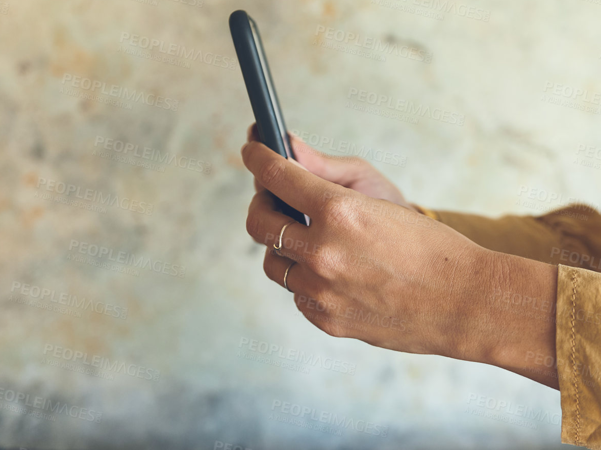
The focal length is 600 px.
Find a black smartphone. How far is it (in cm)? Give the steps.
Location: (263, 95)
Opposite edges: (238, 9), (305, 225)
Size in the image = sqrt((305 - 238)^2 + (225 - 9)^2) = 226 px
Actual size: about 13.5 cm
Depth = focal length * actual size / size in the image = 600 * 13.5 / 226 = 35.8 cm
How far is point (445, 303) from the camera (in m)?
0.318
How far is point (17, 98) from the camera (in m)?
0.537
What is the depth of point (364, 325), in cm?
33.6
